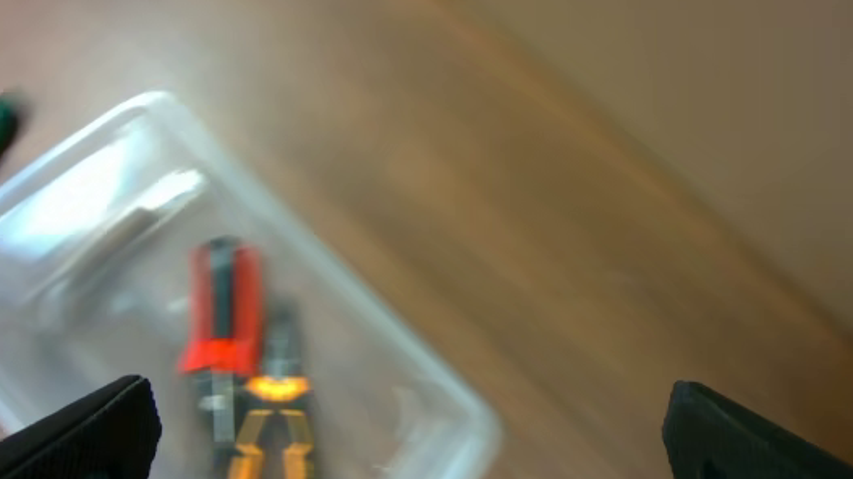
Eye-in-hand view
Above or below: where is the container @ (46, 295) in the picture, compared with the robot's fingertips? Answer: above
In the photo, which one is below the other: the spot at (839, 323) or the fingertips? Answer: the fingertips
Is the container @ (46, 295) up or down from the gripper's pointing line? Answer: down
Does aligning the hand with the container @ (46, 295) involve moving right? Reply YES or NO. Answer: NO
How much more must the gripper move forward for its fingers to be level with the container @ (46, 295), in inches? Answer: 9.8
